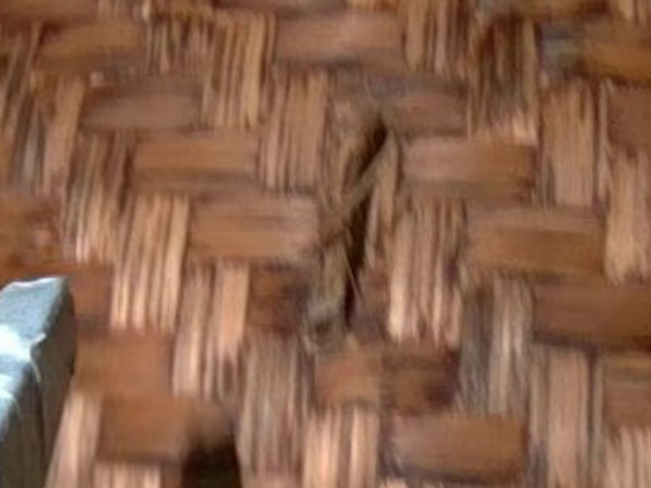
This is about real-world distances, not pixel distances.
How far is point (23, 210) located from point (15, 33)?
0.041 meters

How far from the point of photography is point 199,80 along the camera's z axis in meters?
0.217

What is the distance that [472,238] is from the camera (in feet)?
0.647

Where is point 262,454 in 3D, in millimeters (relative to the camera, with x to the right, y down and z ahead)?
(-11, 38, 188)

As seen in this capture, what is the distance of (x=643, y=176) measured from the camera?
0.199 m

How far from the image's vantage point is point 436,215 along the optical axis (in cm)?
20.0

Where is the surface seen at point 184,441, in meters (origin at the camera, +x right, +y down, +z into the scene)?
(-0.025, 0.036, 0.191)

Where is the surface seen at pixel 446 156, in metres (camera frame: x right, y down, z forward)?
(0.023, -0.016, 0.204)

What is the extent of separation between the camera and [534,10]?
0.701ft

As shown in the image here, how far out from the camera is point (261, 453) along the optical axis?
18.8cm

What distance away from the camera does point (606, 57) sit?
0.684 ft

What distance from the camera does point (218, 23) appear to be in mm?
221

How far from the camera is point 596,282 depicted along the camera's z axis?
0.192 metres
